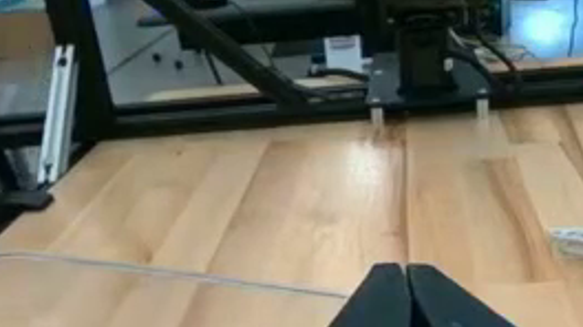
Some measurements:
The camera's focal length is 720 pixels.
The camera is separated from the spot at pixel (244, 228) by 55cm.
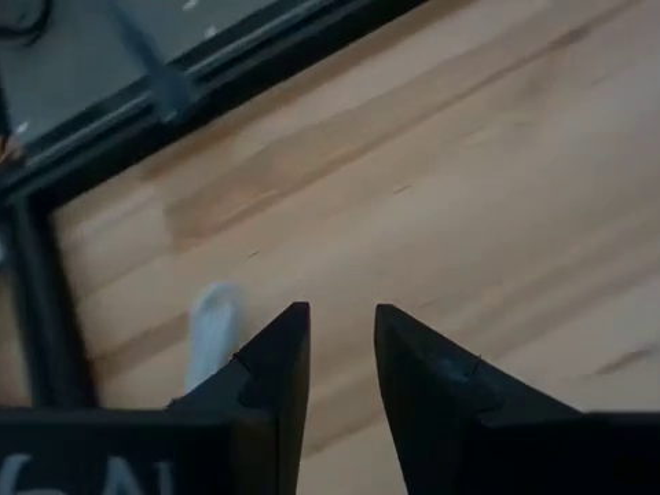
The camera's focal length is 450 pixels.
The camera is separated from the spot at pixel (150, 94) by 23cm.
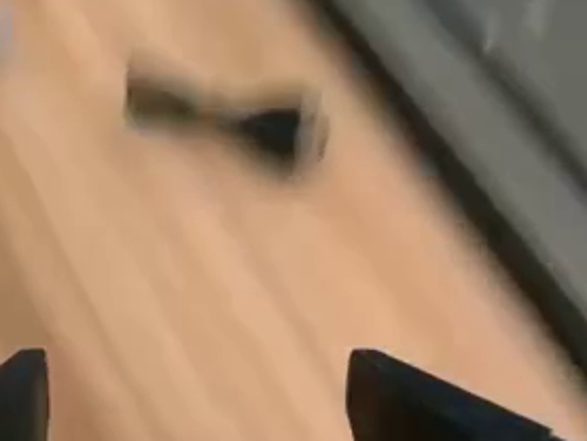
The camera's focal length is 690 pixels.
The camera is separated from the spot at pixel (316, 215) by 41cm.
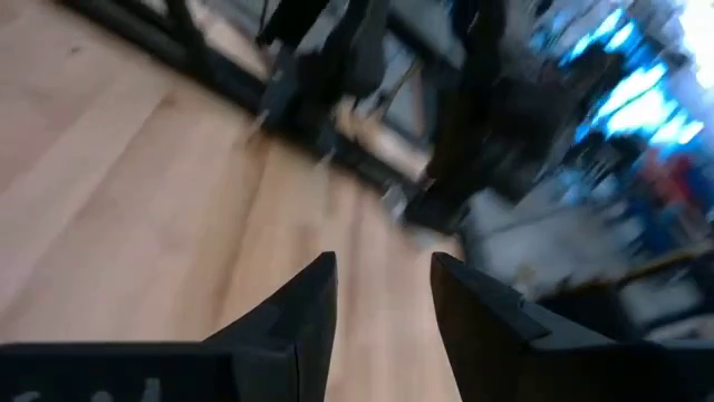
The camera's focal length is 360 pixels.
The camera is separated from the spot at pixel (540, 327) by 6cm.
